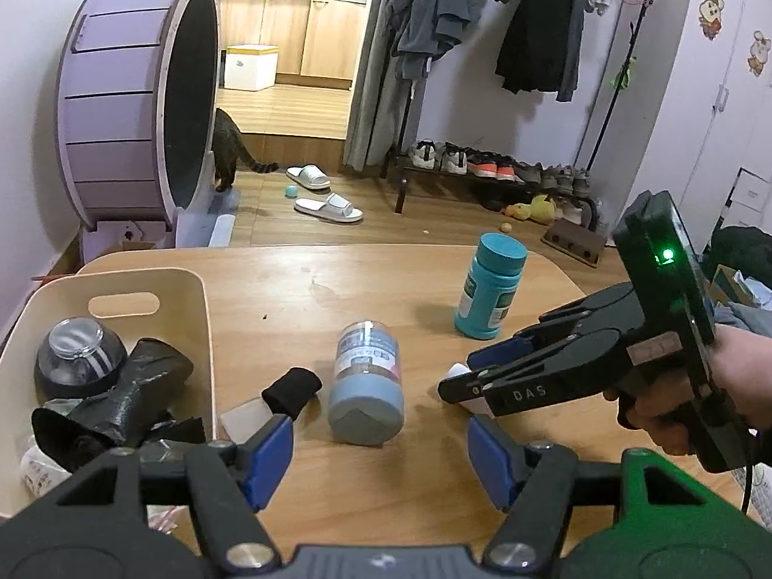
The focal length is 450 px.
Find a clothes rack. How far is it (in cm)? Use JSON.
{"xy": [620, 85], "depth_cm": 176.2}
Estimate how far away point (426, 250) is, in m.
0.535
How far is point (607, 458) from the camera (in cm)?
32.2
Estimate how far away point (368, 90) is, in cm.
179.8
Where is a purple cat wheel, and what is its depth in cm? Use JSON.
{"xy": [140, 55], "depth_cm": 77.4}
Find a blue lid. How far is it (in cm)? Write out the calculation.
Location: (502, 254)
Endpoints: (479, 245), (524, 263)
Apparent size = √((524 - 479)² + (263 - 245)²) = 48 px
Actual size ≈ 4.2 cm
Distance = focal length · actual size / apparent size = 450 · 4.2 / 48 = 39.4 cm
